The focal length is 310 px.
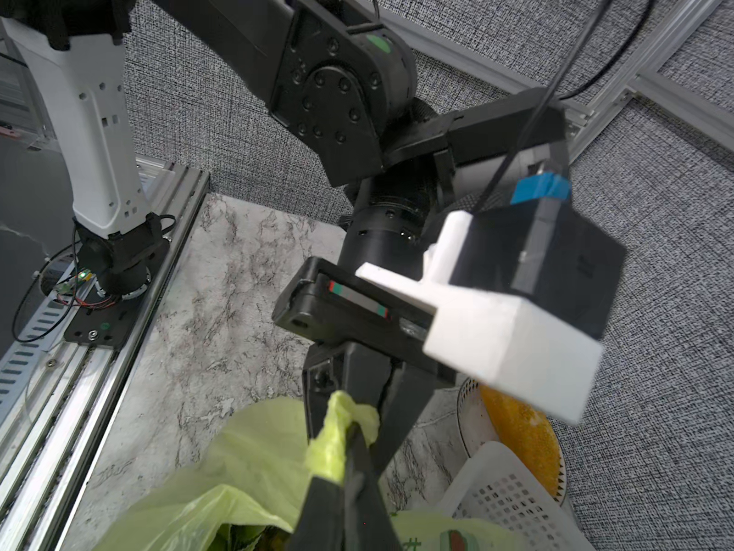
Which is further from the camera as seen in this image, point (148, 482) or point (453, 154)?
point (148, 482)

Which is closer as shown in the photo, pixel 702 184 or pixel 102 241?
pixel 102 241

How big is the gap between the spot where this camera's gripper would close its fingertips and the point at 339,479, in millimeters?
25

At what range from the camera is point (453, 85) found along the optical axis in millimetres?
613

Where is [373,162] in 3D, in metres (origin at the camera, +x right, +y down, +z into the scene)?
(0.003, -0.056, 0.163)

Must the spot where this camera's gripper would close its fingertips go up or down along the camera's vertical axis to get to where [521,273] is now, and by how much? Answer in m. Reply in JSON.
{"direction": "up", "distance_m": 0.049}

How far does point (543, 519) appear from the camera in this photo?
43.3 cm

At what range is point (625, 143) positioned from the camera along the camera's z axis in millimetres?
640

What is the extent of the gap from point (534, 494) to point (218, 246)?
2.061ft

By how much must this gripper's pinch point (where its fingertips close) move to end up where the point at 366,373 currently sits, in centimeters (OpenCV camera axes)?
(0.6, -0.8, 4.2)

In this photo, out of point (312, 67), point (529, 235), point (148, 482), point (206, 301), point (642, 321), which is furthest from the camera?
point (642, 321)

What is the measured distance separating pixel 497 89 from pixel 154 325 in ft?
2.43

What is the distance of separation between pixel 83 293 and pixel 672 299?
911mm

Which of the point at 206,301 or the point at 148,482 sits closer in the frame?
the point at 148,482

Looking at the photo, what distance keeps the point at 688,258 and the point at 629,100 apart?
0.32 m

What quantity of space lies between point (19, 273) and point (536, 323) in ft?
2.11

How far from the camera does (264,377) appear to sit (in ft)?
1.56

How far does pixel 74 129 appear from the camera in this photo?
0.26 metres

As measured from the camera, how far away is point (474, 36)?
55.5 cm

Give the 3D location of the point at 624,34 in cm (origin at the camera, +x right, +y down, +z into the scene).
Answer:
(45.8, -40.3, 57.6)

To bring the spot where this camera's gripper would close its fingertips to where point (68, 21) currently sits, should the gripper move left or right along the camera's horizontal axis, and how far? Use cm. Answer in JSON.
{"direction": "left", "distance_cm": 21.4}

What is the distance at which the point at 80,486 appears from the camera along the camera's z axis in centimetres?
33.0

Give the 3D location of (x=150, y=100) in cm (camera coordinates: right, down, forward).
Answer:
(-43.6, -32.6, 57.7)

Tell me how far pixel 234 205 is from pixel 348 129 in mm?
594

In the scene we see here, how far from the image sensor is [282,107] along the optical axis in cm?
16.6

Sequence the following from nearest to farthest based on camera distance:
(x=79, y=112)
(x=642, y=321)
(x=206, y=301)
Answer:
(x=79, y=112) → (x=206, y=301) → (x=642, y=321)

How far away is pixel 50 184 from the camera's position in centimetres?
51.1
